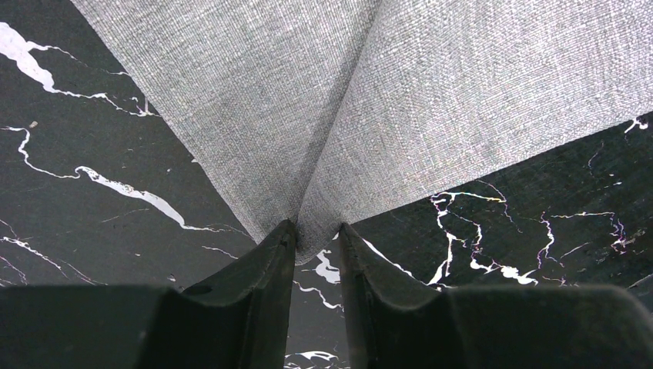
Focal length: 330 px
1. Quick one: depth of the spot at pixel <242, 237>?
Approx. 16.4 cm.
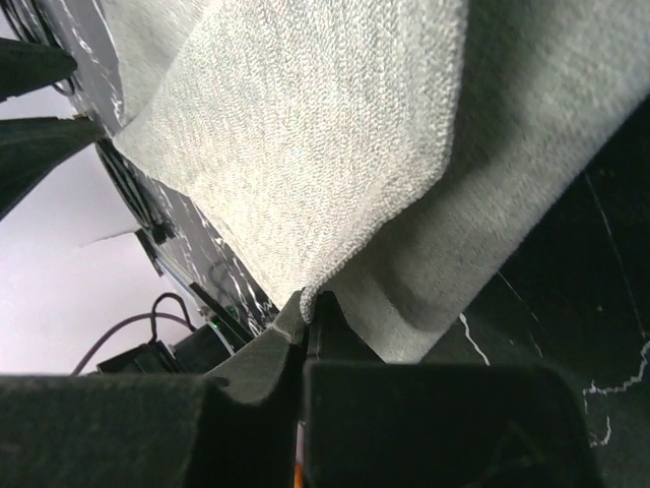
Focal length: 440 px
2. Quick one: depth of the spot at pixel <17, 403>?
Approx. 3.3 cm.
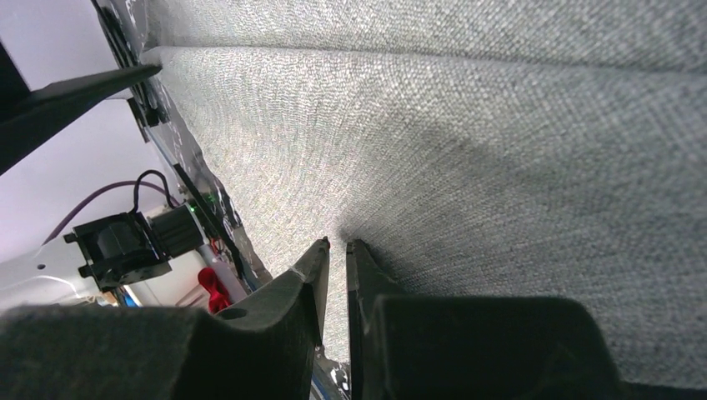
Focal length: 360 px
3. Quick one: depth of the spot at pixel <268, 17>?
Approx. 12.8 cm.
